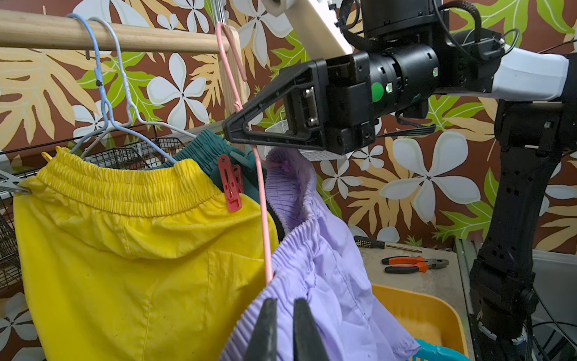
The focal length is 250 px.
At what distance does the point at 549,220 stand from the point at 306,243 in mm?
795

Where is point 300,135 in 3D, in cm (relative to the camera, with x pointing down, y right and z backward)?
(-3.4, 0.9, -20.3)

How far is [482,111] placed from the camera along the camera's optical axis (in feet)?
2.087

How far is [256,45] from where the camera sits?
85.5cm

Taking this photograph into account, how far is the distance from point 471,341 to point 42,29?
0.755 m

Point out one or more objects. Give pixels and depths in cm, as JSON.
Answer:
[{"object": "red clothespin", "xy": [231, 183], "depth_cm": 24.5}]

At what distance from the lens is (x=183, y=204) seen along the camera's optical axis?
0.256 m

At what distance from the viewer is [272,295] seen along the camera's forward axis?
0.454ft

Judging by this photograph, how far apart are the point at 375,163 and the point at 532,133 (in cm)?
43.7

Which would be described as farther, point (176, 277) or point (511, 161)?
point (511, 161)

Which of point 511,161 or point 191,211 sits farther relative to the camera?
point 511,161

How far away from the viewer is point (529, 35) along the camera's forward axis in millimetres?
553

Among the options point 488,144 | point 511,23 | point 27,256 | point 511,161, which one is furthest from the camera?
point 488,144

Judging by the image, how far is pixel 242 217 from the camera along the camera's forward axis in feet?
0.776

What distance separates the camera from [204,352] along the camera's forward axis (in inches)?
10.30

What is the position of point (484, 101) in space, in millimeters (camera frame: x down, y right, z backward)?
(-184, 484, -627)

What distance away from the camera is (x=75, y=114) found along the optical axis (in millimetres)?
524

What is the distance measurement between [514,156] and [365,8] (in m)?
0.352
